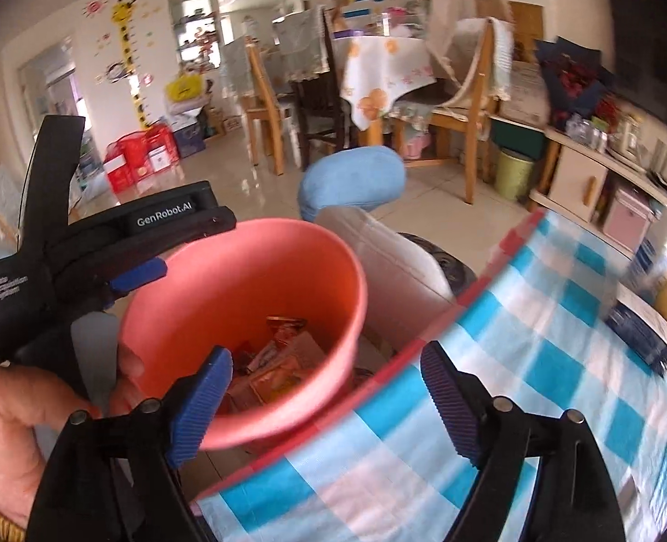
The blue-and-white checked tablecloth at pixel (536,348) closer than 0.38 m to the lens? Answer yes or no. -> yes
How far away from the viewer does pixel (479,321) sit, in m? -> approximately 0.224 m
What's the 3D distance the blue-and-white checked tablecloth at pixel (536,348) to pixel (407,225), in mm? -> approximately 1004 mm
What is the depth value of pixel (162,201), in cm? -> approximately 11.1 cm
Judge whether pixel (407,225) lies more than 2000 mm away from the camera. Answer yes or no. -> no
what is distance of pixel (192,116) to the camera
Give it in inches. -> approximately 91.8 in
